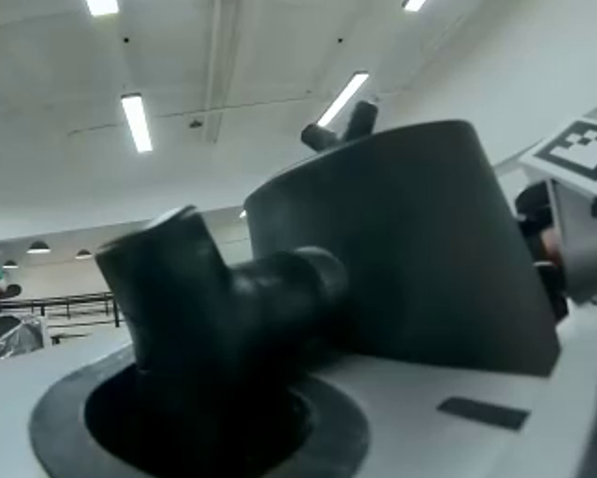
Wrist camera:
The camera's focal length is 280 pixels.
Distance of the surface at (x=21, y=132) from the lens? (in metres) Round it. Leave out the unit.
2.63
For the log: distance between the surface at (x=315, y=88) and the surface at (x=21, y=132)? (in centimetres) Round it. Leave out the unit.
475
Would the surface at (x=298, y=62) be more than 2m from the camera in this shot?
yep
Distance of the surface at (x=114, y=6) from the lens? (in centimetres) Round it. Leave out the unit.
111
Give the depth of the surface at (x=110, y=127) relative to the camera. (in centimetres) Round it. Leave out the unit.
339
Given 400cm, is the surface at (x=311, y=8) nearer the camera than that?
yep
